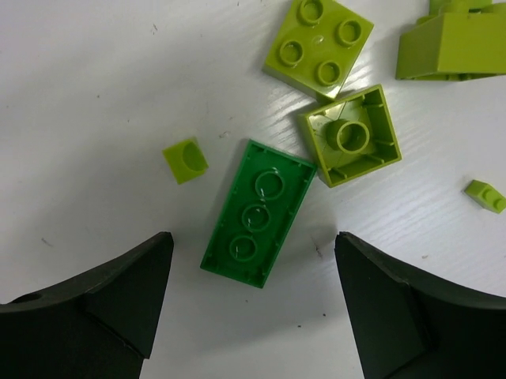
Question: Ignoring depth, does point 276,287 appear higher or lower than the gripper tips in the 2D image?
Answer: Lower

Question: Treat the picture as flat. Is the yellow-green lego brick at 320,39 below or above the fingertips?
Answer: Above

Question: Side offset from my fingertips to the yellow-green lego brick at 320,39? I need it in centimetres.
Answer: Right: 2.6 cm

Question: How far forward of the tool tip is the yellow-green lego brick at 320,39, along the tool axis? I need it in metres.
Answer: Approximately 0.038 m

